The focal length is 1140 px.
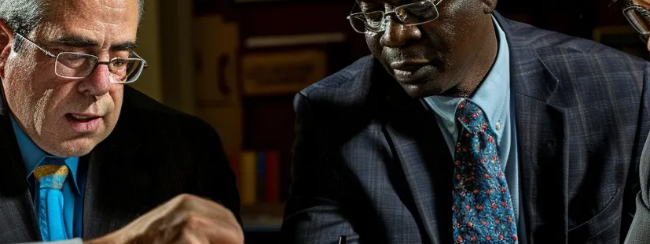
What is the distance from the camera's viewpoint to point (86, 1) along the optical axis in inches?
82.8

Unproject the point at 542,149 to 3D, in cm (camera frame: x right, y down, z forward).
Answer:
(42, 5, 221)

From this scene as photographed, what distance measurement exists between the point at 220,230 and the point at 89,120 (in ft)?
2.65

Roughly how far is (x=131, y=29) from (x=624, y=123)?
96cm

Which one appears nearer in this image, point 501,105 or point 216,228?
point 216,228

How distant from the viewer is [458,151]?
221 centimetres

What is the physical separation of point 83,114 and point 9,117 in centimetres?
21

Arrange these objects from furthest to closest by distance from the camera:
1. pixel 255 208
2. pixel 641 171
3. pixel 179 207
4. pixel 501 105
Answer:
pixel 255 208 > pixel 501 105 > pixel 641 171 > pixel 179 207

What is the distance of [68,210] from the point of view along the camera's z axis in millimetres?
2194

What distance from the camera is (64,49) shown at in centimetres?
209

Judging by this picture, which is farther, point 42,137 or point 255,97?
point 255,97

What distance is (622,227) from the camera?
7.19 feet

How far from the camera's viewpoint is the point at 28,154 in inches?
85.9

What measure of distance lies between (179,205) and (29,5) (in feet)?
3.03

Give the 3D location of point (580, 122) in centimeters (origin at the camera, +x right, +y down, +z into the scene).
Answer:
(49, 0, 221)

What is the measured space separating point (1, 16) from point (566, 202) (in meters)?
1.14

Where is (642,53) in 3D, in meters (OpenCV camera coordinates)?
(1.11, -0.24, 4.03)

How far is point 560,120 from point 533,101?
6 centimetres

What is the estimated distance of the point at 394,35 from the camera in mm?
2180

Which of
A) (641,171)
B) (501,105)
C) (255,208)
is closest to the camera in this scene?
(641,171)

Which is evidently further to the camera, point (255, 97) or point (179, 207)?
point (255, 97)

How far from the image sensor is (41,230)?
2.13m

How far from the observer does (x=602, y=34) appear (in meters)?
4.12
